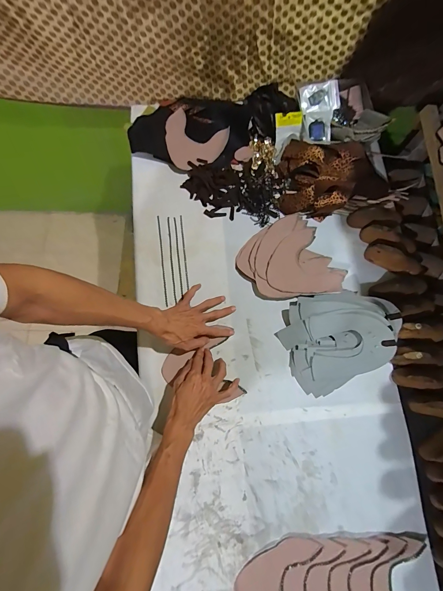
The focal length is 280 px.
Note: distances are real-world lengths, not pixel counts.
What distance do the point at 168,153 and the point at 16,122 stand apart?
70.4 centimetres

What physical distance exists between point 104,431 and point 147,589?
0.180 meters

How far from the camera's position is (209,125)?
30.77 inches

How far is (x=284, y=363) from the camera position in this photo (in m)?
0.651

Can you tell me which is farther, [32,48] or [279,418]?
[32,48]

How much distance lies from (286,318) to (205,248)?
0.261 meters

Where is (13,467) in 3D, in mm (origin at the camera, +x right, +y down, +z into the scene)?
(-151, 125, 207)

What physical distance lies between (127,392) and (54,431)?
9.39 inches

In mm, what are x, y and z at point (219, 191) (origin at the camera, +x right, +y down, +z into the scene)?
(-4, -273, 744)

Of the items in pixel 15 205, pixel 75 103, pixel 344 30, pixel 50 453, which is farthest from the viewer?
pixel 15 205

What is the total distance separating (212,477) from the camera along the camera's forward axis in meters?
0.591

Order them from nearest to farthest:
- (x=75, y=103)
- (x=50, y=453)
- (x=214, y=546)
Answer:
1. (x=50, y=453)
2. (x=214, y=546)
3. (x=75, y=103)

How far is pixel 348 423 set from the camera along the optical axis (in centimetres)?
62.3

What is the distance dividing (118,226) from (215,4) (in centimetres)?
106.5

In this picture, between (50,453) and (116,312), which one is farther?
(116,312)

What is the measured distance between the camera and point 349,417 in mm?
625

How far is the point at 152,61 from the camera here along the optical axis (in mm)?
798

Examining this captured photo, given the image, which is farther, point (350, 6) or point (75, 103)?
point (75, 103)

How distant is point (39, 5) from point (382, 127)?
2.861ft

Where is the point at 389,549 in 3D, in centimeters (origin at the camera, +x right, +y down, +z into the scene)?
(33.3, 50.3, 56.4)

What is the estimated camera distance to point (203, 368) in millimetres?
573

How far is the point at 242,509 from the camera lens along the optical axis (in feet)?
1.889

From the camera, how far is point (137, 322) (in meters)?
0.487
